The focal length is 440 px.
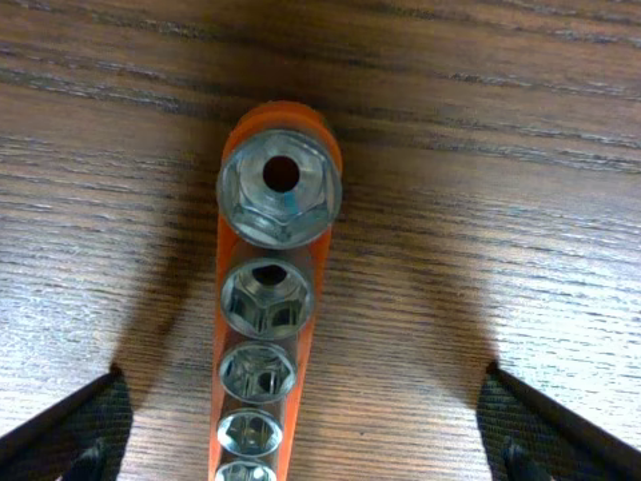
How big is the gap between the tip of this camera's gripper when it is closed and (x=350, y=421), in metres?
0.015

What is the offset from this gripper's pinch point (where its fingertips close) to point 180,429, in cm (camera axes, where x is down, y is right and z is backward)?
(1.1, -2.9, -0.6)

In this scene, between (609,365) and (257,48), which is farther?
(609,365)

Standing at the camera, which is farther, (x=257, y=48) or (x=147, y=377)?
(x=147, y=377)

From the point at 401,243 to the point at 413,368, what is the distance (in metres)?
0.030

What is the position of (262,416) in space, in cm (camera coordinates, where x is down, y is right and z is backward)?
(2.9, -1.0, -7.1)

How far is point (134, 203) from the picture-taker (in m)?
0.078

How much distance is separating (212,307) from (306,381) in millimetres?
27

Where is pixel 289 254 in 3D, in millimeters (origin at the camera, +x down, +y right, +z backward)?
(2, -4, -61)

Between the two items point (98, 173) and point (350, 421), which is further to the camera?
point (350, 421)

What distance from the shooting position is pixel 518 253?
0.083 meters

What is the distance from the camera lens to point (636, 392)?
9.8cm

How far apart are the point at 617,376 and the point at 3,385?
137 mm

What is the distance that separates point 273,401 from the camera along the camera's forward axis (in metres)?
0.071

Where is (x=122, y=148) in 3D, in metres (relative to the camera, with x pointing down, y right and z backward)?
(-0.016, -0.034, -0.074)

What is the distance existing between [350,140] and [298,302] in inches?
1.14

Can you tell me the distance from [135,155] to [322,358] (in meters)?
0.055

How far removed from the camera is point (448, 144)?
7.5 cm

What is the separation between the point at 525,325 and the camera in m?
0.090

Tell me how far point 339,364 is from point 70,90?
73 millimetres

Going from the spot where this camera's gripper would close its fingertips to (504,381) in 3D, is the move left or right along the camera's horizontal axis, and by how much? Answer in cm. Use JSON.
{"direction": "right", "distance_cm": 4.0}

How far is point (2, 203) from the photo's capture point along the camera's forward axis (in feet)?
0.253

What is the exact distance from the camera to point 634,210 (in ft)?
0.264

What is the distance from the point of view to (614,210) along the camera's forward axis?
0.263 feet
